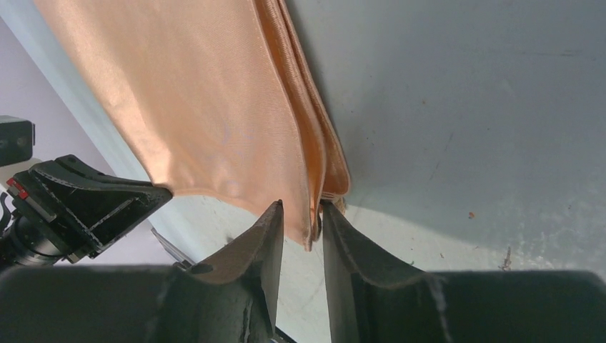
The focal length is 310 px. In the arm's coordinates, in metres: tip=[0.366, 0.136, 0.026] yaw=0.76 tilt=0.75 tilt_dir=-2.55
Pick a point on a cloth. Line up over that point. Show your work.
Cloth: at (192, 64)
Going straight down, the gripper lands at: (310, 199)
Error right in the image ≈ -0.094 m
Error up in the image ≈ 0.038 m
Image right, in the arm's axes = (cos(yaw), sin(yaw)) = (cos(0.76), sin(0.76)) = (0.725, 0.689)
Image up, in the arm's axes = (-sin(yaw), cos(yaw)) = (-0.689, 0.725)
Move = error right · image right + error up · image up = -0.094 · (0.725, 0.689) + 0.038 · (-0.689, 0.725) = (-0.094, -0.037) m
Target = tip + move = (0.366, 0.136) + (-0.094, -0.037) = (0.272, 0.099) m
Length of the move = √((-0.094)² + (-0.037)²) = 0.101 m
Lined up before moving (within 0.02 m)? 0.101 ≥ 0.02, so no
